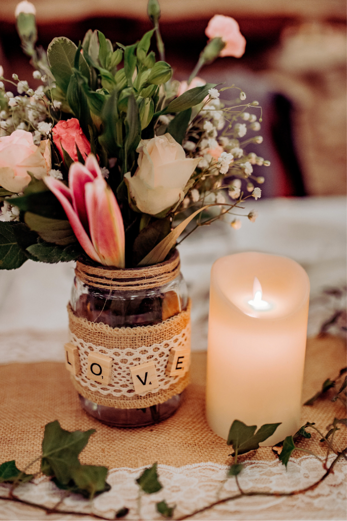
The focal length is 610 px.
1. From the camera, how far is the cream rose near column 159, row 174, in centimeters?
44.1 centimetres.
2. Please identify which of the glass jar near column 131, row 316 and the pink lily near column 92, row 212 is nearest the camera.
The pink lily.
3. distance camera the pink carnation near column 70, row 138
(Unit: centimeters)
46.4 centimetres.
